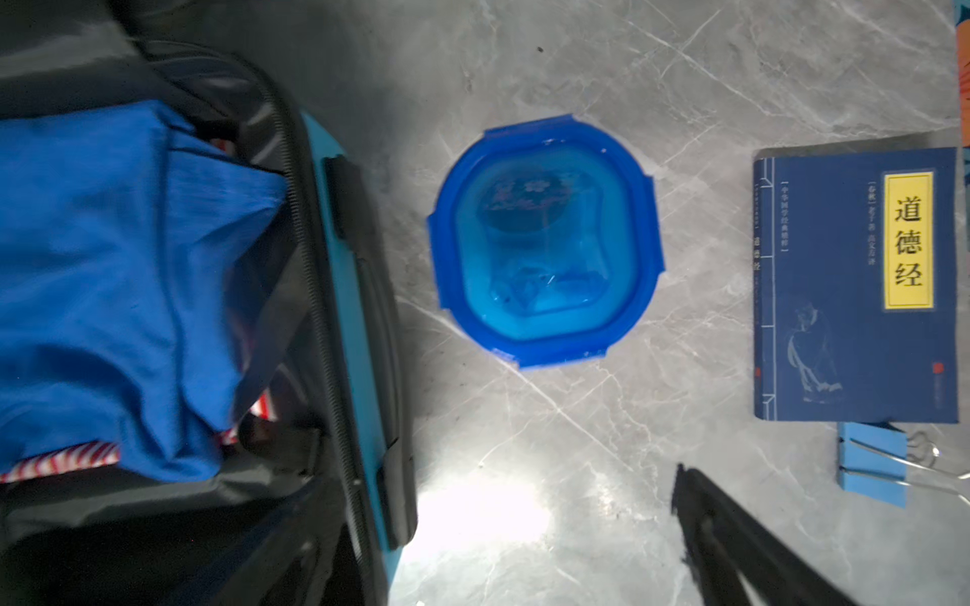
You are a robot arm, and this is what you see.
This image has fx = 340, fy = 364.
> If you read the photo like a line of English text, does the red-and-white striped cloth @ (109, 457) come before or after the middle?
Before.
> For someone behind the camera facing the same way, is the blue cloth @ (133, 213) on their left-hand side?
Yes.
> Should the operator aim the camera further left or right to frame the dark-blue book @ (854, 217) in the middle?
Right.
